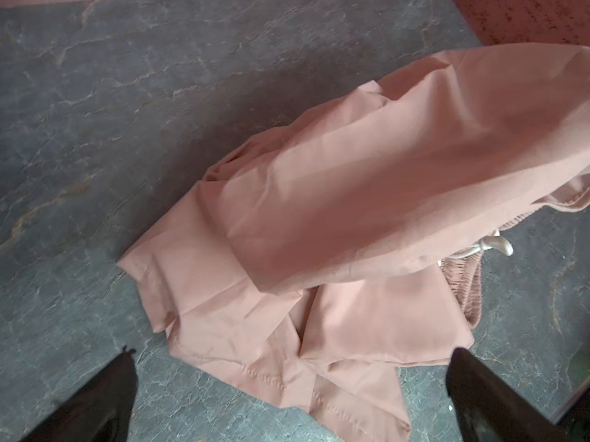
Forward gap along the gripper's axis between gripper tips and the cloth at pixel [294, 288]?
Approx. 3.9 in.
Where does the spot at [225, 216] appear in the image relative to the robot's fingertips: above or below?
Above.
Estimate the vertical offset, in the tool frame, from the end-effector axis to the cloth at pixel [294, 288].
Down: 2.5 in.
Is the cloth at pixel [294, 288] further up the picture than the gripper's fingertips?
Yes.
